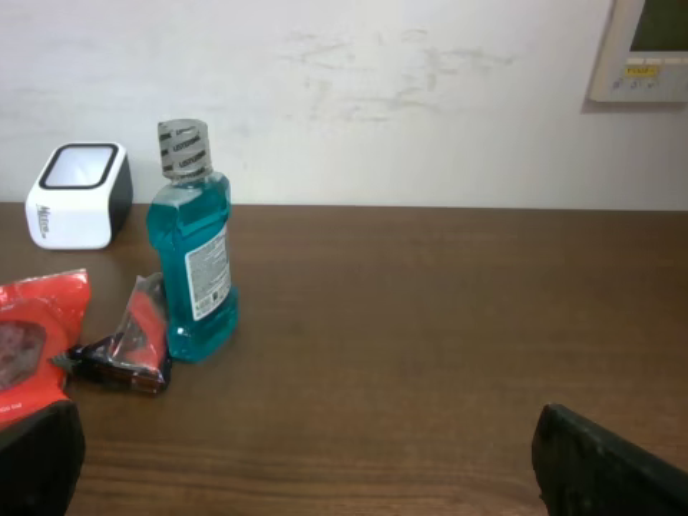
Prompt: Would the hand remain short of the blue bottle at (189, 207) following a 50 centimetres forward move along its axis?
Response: No.

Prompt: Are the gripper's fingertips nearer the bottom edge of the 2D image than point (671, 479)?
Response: No.

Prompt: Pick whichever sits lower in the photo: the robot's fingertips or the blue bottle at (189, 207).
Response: The robot's fingertips.

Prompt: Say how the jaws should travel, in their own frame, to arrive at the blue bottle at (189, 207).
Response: Left by 3.0 inches, then down by 1.0 inches, then forward by 8.5 inches.

